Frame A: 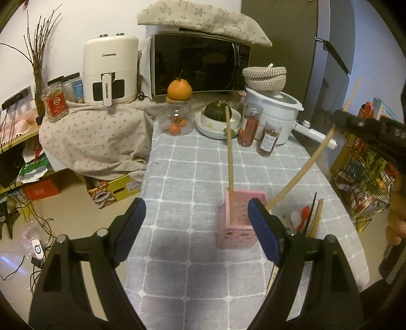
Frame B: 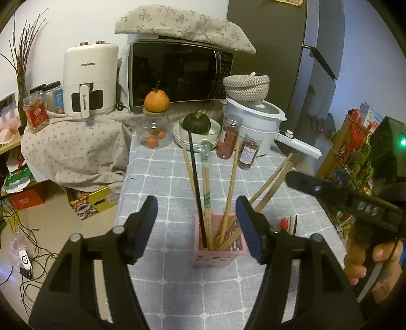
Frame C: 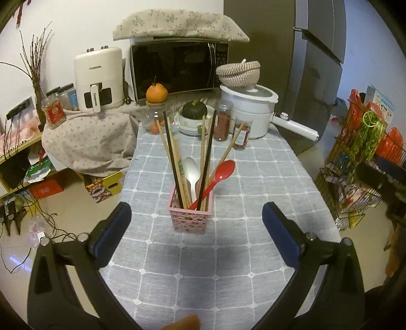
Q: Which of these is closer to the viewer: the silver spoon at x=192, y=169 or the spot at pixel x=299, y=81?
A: the silver spoon at x=192, y=169
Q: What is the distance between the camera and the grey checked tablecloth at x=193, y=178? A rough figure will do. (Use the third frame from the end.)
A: ~0.40 metres
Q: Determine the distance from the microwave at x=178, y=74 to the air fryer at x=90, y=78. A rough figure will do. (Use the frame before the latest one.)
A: ~0.33 metres
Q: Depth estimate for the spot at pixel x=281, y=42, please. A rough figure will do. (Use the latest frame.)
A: ~0.49 metres
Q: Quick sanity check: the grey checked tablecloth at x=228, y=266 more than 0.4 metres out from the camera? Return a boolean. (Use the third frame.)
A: false
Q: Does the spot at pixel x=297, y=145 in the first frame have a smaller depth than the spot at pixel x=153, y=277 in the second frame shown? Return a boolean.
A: false
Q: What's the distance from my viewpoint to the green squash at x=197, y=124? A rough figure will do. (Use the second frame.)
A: ~0.51 metres
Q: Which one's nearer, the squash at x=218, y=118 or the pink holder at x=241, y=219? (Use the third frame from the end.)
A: the pink holder
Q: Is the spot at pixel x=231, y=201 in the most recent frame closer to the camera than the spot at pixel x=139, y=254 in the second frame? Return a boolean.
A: false
